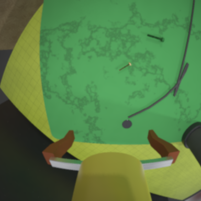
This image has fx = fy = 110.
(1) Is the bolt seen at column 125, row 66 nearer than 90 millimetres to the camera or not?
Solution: No
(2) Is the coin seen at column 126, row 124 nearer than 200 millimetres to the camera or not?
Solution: No
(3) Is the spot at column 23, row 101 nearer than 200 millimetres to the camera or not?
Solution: No
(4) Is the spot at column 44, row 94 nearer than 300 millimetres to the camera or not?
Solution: Yes
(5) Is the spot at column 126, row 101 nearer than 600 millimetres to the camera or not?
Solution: Yes
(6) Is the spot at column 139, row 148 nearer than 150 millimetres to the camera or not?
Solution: No
